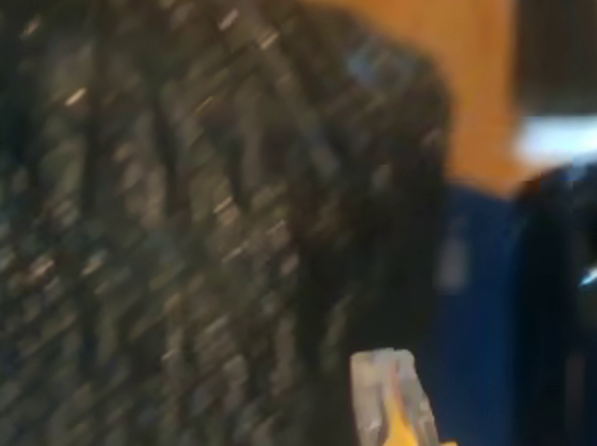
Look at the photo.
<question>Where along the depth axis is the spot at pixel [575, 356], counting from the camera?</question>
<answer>22.5 in</answer>
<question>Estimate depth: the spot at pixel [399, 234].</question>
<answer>20.4 in</answer>
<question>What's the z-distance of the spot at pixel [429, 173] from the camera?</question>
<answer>21.1 in</answer>
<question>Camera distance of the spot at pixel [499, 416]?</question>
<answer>22.9 in</answer>
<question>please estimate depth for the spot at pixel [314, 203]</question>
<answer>19.4 in</answer>
